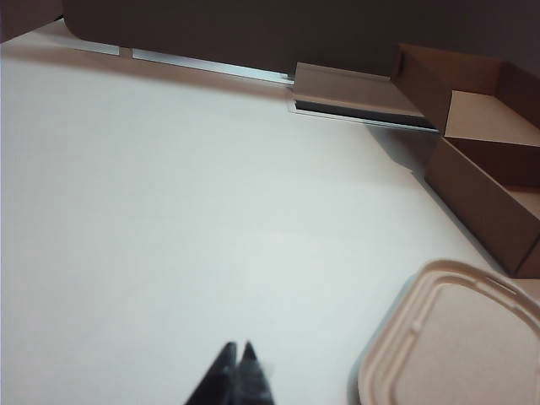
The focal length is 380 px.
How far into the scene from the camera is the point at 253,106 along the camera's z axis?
0.648 meters

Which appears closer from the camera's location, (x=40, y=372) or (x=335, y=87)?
(x=40, y=372)

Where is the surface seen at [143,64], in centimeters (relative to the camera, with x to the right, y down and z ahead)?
(-25.4, -26.6, 73.5)

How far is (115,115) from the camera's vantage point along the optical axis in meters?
0.530

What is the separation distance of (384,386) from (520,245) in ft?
0.713

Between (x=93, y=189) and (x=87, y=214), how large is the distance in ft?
0.141

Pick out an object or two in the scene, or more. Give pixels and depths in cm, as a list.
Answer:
- lid [456,346]: 28.1 cm
- box [485,181]: 41.5 cm

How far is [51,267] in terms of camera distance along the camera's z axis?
0.290 m

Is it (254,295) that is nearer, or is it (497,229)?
(254,295)

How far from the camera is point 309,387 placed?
0.795 feet

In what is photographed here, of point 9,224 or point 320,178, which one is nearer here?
point 9,224

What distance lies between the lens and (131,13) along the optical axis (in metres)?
0.710

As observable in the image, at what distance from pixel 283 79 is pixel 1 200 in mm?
557

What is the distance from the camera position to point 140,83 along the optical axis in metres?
0.644

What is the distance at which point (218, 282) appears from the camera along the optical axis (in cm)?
30.5

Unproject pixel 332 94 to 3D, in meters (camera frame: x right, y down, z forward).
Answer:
(0.106, -0.211, 0.745)

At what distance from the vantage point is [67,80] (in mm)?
605

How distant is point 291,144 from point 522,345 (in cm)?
35.8
